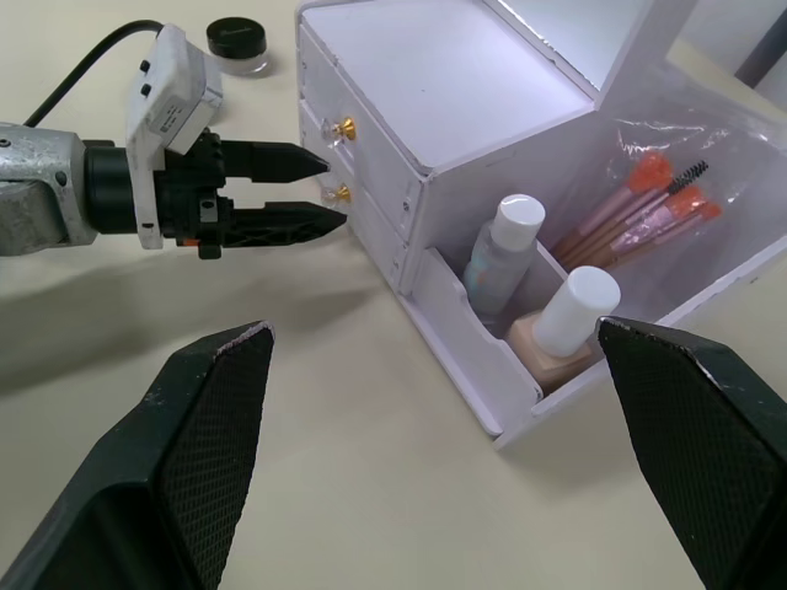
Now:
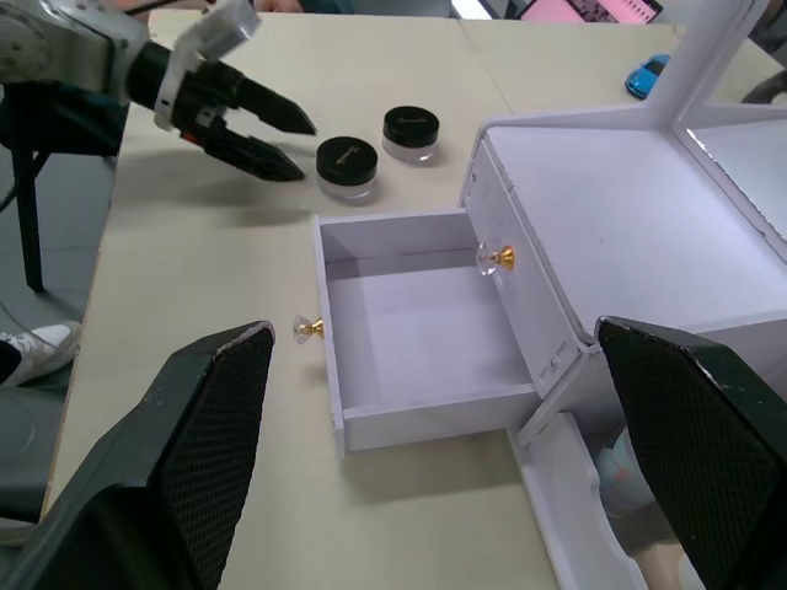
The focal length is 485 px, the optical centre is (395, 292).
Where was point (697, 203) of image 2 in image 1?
[498, 46]
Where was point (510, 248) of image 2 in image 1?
[349, 119]
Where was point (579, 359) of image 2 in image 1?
[423, 190]
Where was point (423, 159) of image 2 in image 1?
[259, 69]
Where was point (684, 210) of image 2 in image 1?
[488, 54]
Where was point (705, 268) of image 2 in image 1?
[510, 97]
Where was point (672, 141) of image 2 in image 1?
out of view
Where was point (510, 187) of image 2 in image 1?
[335, 61]
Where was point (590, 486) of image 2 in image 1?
[460, 297]
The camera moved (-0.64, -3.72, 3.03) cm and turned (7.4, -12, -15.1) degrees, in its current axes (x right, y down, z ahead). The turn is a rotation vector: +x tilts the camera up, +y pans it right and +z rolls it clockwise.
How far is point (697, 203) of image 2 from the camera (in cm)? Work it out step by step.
Same point in image 1: (498, 46)
Lens distortion: small
With the camera's turn undone = (498, 46) rotated by (-7.4, 12, 15.1) degrees = (657, 152)
Disparity in y = 152 - 203 = -51 px
Pixels from centre = 152 - 292 = -140 px
Depth = (focal length * move down - pixels from centre * move ahead) / disparity = (485 * (-3.72) - (-140) * 3.03) / (-51) = (-1804.2 - (-424.2)) / (-51) = -1380 / (-51) = 27.1 cm
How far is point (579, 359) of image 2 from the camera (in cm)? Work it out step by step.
Same point in image 1: (423, 190)
Lens distortion: small
With the camera's turn undone = (423, 190) rotated by (-7.4, 12, 15.1) degrees = (544, 275)
Disparity in y = 275 - 359 = -84 px
Pixels from centre = 275 - 292 = -17 px
Depth = (focal length * move down - pixels from centre * move ahead) / disparity = (485 * (-3.72) - (-17) * 3.03) / (-84) = (-1804.2 - (-51.51)) / (-84) = -1752.69 / (-84) = 20.9 cm
